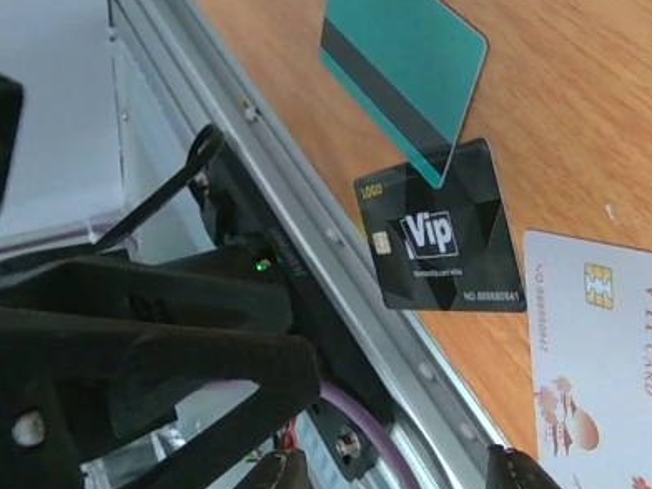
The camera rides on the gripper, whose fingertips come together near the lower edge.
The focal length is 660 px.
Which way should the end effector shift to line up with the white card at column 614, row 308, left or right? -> right
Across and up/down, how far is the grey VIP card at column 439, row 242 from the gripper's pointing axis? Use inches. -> right by 0.6, then down by 0.9
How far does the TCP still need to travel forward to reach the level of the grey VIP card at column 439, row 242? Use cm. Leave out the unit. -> 13.2
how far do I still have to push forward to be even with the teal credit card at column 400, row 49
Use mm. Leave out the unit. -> 150
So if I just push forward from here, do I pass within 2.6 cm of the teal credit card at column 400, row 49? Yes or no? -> No.
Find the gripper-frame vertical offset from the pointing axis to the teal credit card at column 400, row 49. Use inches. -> up by 1.5
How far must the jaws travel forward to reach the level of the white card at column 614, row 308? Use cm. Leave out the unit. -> 7.3
